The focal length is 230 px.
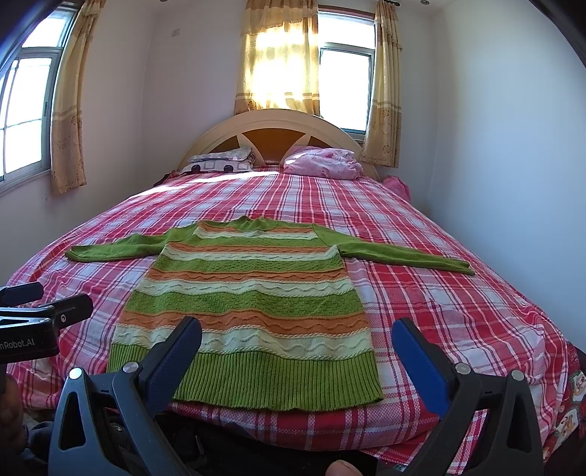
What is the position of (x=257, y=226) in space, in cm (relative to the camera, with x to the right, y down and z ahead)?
(-9.9, -3.2, 62.8)

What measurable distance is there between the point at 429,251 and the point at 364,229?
0.21 m

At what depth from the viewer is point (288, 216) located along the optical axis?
75.7 cm

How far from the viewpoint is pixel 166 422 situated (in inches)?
6.84

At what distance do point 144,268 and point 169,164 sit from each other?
2.02 meters

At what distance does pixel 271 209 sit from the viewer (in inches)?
32.39

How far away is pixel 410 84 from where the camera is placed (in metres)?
1.63

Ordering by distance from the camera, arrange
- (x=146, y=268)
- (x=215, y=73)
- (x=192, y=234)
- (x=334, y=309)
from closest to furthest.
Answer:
(x=334, y=309)
(x=146, y=268)
(x=192, y=234)
(x=215, y=73)

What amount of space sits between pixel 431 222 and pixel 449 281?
1.828 ft

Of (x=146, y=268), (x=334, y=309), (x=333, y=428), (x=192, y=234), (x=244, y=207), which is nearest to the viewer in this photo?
(x=333, y=428)

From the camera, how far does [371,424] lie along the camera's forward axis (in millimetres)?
176

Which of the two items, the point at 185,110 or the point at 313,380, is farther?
the point at 185,110

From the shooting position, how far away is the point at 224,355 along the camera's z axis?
256 mm

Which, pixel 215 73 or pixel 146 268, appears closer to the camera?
pixel 146 268

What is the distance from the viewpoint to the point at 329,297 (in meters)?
0.36

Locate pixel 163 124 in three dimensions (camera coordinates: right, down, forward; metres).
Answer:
(-1.310, -1.179, 1.851)

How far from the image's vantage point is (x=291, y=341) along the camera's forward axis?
286mm

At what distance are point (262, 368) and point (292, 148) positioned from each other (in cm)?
191.9

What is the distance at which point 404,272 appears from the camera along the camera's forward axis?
44.7 cm

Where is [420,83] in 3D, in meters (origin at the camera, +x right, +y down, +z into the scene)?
(1.243, -1.555, 1.611)

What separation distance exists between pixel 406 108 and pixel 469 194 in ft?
3.26

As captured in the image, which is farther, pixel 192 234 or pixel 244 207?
pixel 244 207

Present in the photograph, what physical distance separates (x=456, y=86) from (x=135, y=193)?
3.26 meters
